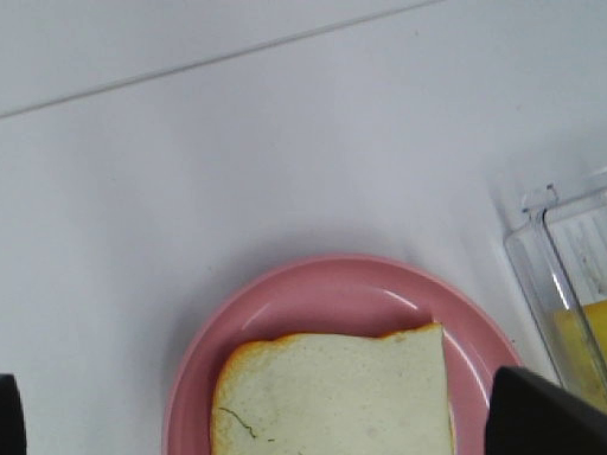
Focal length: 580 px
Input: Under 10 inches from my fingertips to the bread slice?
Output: yes
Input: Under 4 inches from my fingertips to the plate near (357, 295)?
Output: no
